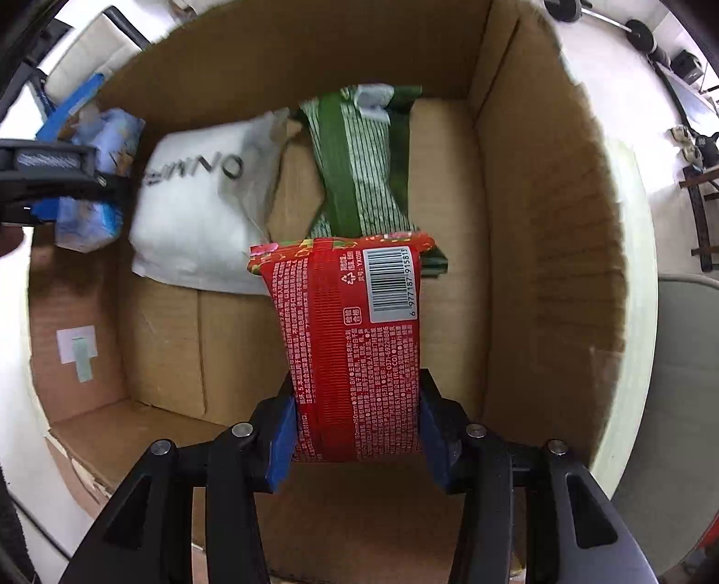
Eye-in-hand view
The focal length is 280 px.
The 3D distance between the green packet located at (360, 174) and the white bag located at (199, 206) comes to 0.083 m.
The surface at (225, 75) and the red packet located at (351, 340) sit about 0.170 m from each other.
The actual distance between the surface at (149, 248) and the surface at (533, 141) is close to 0.208 m.
Relative to the camera, the red packet located at (351, 340) sits at a depth of 0.093 m.
Seen from the camera, the white bag located at (199, 206) lies further off than the surface at (533, 141) by about 0.035 m.
The z-distance from the camera to the surface at (225, 75) is 0.121 m.
The surface at (385, 158) and the surface at (457, 439) sit about 0.116 m from each other.
In this image, the depth of the surface at (272, 136) is roughly 0.140 m.
